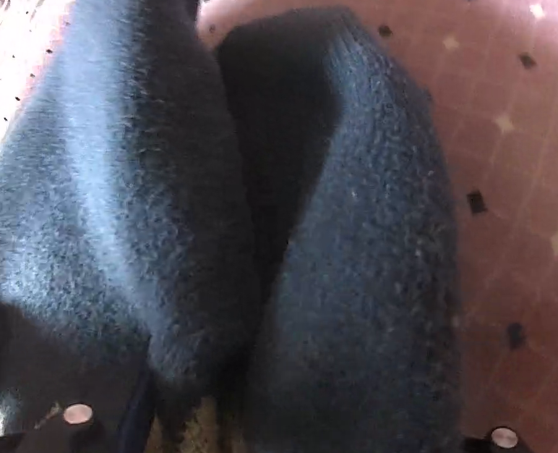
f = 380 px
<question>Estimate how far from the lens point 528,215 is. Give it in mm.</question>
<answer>115 millimeters</answer>
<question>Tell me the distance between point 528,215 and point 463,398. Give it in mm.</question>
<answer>67 millimeters</answer>
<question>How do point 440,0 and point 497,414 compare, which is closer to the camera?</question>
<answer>point 497,414</answer>
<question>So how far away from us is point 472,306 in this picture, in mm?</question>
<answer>118 millimeters</answer>
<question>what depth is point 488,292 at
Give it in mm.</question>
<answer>116 millimeters</answer>
